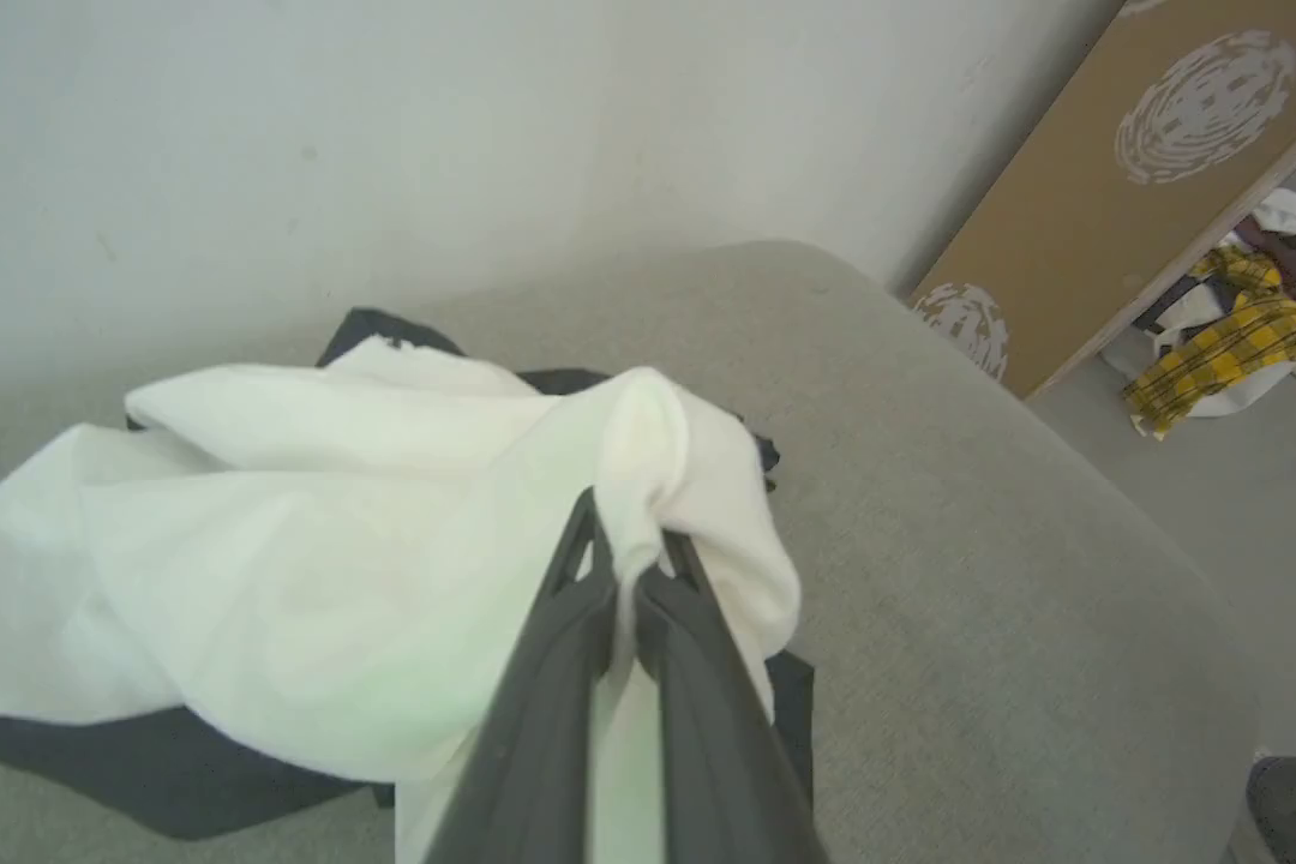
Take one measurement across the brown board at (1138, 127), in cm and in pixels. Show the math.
True size: about 24.6 cm
Edge pixels: (1079, 70), (1223, 211)
Size in the image = sqrt((1223 - 1079)^2 + (211 - 70)^2) = 202 px
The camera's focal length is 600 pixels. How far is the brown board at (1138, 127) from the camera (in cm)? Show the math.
Depth = focal length * true size / size in the image = 600 * 24.6 / 202 = 73.1 cm
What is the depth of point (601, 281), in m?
0.437
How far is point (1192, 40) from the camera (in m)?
0.635
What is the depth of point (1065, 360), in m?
0.855
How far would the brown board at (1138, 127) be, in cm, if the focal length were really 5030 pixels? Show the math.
Depth = focal length * true size / size in the image = 5030 * 24.6 / 202 = 612.6 cm
